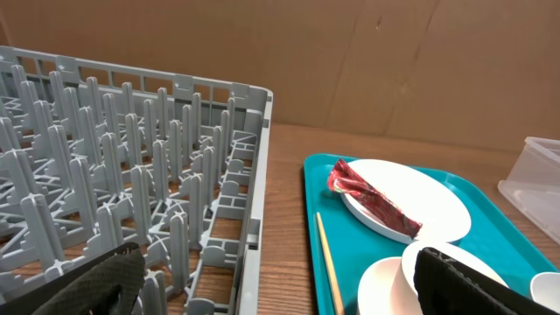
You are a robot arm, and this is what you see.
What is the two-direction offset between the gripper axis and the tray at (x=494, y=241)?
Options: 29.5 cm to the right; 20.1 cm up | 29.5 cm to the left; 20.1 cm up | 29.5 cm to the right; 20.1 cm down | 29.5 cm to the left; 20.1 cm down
29.5 cm to the right; 20.1 cm down
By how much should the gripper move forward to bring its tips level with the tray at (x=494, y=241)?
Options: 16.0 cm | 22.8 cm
22.8 cm
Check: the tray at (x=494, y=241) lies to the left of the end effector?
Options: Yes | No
No
